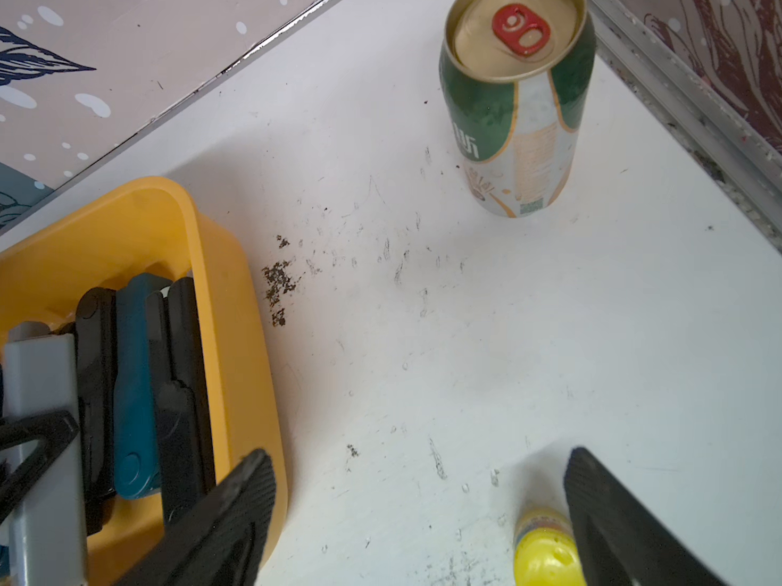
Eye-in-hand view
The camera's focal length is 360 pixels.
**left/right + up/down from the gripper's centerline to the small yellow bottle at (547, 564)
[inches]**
right by 2.2 inches and down by 3.7 inches

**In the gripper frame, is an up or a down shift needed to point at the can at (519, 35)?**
up

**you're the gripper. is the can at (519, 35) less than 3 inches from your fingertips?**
no

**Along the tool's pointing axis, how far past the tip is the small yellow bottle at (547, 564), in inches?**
about 0.9 inches

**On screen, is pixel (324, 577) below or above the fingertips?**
below

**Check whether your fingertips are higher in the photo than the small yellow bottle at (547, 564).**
yes

